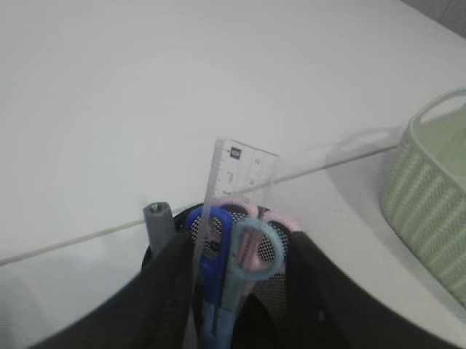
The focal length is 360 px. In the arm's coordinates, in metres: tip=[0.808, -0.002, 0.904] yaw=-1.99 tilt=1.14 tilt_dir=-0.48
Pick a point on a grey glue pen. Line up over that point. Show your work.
Grey glue pen: pixel (158, 222)
Spot straight below the gripper: below the picture
Offset right in the picture ≈ -0.032 m
Offset up in the picture ≈ 0.024 m
Picture right, in the arm's axes = (cos(yaw), sin(yaw)) = (cos(-1.99), sin(-1.99)) = (-0.407, -0.913)
Picture up, in the arm's axes = (-sin(yaw), cos(yaw)) = (0.913, -0.407)
Move = offset right * picture right + offset up * picture up = -0.032 * (-0.407, -0.913) + 0.024 * (0.913, -0.407) = (0.035, 0.019) m
New position = tip + move = (0.808, -0.002) + (0.035, 0.019) = (0.843, 0.017) m
Length of the move = sqrt(0.035^2 + 0.019^2) = 0.040 m
Lined up before moving (within 0.02 m)? 0.040 >= 0.02, so no
